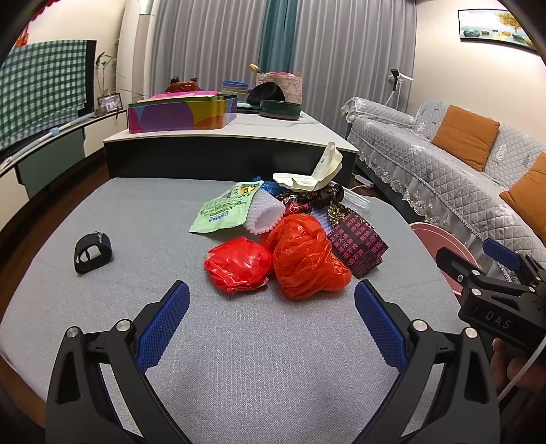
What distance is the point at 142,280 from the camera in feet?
0.672

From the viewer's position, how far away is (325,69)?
5.586ft

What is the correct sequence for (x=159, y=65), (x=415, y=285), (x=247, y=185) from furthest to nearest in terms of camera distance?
(x=159, y=65), (x=247, y=185), (x=415, y=285)

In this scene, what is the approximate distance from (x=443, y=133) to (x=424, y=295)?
4.927 feet

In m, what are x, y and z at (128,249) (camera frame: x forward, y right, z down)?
(0.239, -0.200, 0.037)

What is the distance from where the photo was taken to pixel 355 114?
1.491m

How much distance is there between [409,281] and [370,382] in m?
0.163

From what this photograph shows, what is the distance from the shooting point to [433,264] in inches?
10.89

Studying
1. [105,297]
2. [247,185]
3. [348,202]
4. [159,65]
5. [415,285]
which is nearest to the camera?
[105,297]

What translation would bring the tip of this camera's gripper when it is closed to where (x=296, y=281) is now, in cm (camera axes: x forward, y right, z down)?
(6.0, 2.2, 2.0)

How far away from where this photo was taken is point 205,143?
378 mm

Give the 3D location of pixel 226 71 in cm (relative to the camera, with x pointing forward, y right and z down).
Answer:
(168.4, -47.4, -152.5)

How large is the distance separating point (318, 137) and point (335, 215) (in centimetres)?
21.5

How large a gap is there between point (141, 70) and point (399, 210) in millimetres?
2298

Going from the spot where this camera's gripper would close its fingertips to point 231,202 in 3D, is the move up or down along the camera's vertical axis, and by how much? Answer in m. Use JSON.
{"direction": "up", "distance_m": 0.063}

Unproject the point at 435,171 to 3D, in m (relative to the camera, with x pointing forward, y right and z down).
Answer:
(0.666, 0.681, -0.214)

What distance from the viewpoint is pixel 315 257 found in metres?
0.186

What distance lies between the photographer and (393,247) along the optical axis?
0.308 m

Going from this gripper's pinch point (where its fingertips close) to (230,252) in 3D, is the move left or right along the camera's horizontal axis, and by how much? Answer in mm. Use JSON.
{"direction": "left", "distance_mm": 46}

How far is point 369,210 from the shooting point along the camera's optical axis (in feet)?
1.288

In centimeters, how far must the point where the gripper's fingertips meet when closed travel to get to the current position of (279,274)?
6.9

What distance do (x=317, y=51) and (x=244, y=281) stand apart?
2.322m

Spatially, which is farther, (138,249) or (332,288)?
(138,249)

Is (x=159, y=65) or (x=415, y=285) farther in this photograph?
(x=159, y=65)

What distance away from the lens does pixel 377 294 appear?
0.291 feet

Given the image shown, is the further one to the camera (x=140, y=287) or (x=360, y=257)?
(x=360, y=257)

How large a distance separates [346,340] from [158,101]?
528 mm
